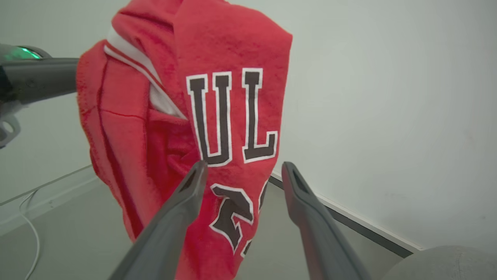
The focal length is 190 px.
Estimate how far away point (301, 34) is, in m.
0.521
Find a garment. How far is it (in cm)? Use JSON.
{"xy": [180, 107], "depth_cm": 11.6}
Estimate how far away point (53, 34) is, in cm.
52.8
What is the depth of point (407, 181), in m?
0.516
